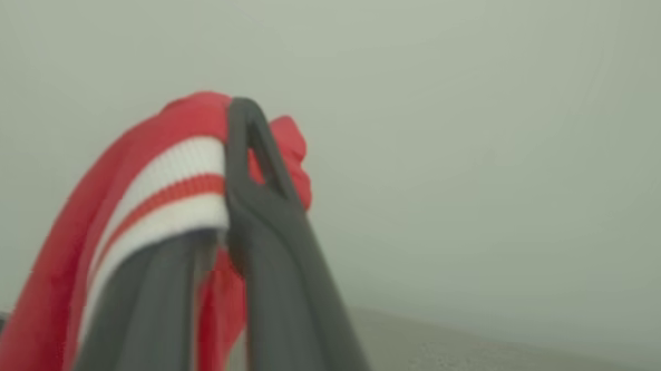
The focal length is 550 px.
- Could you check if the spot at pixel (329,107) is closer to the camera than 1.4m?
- Yes.
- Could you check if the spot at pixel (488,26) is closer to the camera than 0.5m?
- No.
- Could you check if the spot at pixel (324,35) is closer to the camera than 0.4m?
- No.
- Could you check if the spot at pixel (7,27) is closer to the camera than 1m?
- Yes.
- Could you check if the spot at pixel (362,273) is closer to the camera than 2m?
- Yes.
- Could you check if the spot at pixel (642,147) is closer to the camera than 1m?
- Yes.
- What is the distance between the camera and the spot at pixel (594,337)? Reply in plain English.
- It's 0.914m away.
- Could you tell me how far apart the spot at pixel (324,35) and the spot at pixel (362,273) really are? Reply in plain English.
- I'd say 0.354m.
